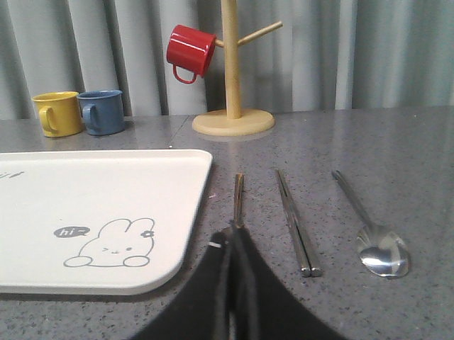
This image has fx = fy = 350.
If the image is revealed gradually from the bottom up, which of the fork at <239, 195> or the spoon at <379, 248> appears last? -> The fork
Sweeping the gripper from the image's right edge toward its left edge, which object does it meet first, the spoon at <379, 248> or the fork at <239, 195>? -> The spoon
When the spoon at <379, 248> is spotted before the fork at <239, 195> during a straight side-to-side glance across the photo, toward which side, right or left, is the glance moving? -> Left
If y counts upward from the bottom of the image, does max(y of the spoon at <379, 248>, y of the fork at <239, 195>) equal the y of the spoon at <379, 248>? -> No
